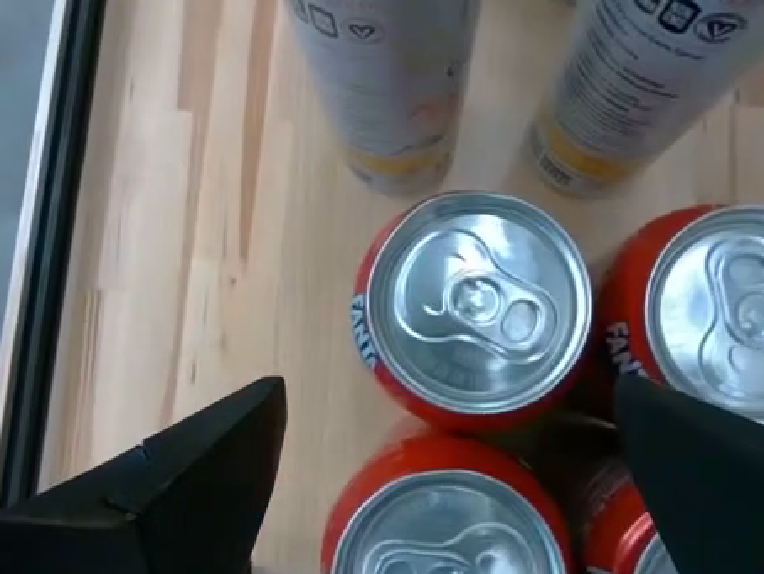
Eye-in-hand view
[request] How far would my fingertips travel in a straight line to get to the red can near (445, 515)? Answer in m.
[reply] About 0.033 m
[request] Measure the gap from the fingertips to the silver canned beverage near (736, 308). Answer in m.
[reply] About 0.074 m
